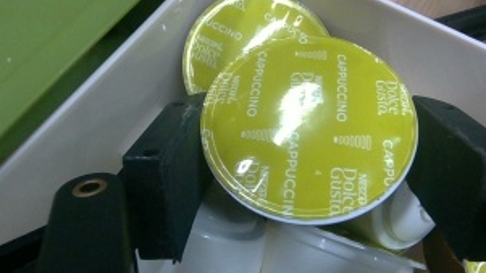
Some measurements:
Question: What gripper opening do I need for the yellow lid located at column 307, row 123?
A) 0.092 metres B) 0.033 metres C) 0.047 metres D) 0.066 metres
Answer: C

